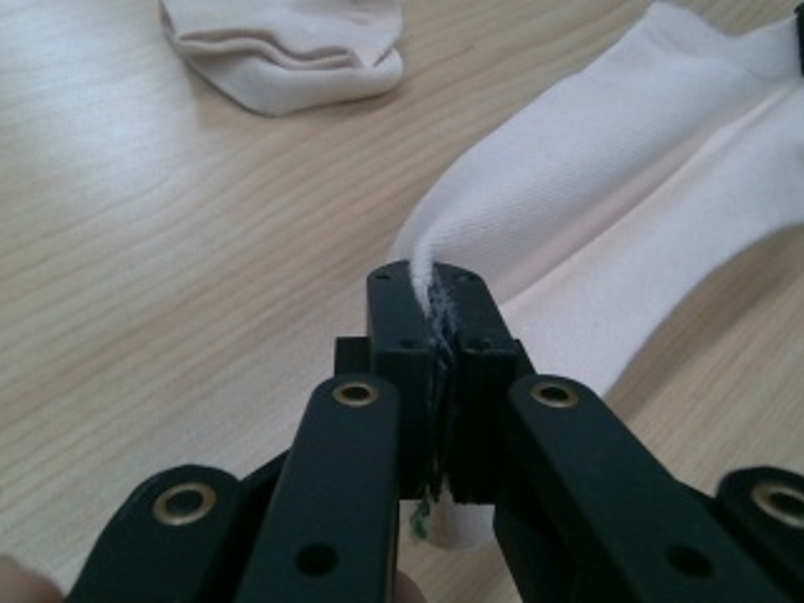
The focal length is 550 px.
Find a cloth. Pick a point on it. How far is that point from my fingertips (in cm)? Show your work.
Where the fingertips would meet: pixel (413, 337), depth ≈ 11.4 cm
Cloth: pixel (295, 56), depth ≈ 21.1 cm
Forward = object depth − fingertip depth = 21.1 − 11.4 = 9.7 cm
Right of the fingertips ≈ -3.7 cm
Down from the fingertips ≈ -10.3 cm
Total distance = √(forward² + right² + down²) = √(9.7² + (-3.7)² + (-10.3)²) = 14.6 cm
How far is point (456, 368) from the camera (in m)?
0.082
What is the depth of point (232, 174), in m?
0.194
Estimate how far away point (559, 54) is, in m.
0.258
